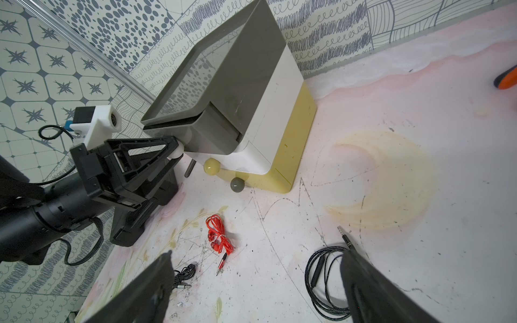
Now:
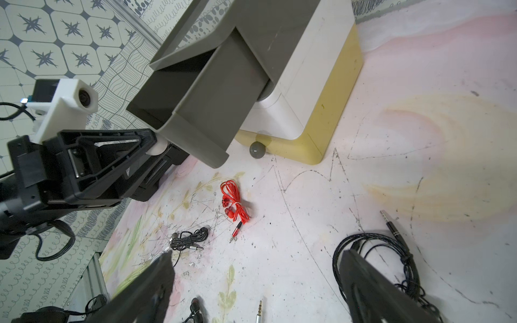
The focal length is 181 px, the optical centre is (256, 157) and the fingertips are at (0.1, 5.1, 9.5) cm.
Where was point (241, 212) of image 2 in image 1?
[225, 243]
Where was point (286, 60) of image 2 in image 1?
[250, 117]
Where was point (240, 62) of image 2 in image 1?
[216, 123]
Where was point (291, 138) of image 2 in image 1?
[262, 173]
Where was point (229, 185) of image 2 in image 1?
[214, 219]
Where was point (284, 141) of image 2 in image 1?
[258, 176]
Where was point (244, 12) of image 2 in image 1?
[217, 89]
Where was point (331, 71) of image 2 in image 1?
[289, 118]
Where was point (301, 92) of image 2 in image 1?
[266, 137]
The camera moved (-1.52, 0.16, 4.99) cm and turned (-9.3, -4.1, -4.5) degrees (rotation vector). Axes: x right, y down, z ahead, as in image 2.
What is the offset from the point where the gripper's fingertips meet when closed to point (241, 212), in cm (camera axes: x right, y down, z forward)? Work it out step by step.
Same point in image 1: (225, 243)
Lens distortion: small
Corrected for the turn = (225, 243) rotated by (9.3, 4.1, 4.5) degrees = (235, 207)
Disparity in x = 235 - 241 = -6 px, too small to triangulate
Depth ≈ 30.8 cm
Right of the camera ≈ -2.5 cm
Down from the camera ≈ 8.6 cm
Offset = (right, down, depth) - fingertips = (-2.5, 8.6, 30.8) - (0.1, 5.1, 9.5) = (-2.6, 3.5, 21.3) cm
Is that point where the fingertips would close? no
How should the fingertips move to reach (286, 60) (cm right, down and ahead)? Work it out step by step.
Same point in image 1: (250, 117)
Lens distortion: small, but non-square pixels can throw off triangulation
Depth ≈ 18.4 cm
Right of the camera ≈ 3.1 cm
Down from the camera ≈ -9.2 cm
Offset = (right, down, depth) - fingertips = (3.1, -9.2, 18.4) - (0.1, 5.1, 9.5) = (3.0, -14.3, 8.9) cm
Is that point where the fingertips would close? no
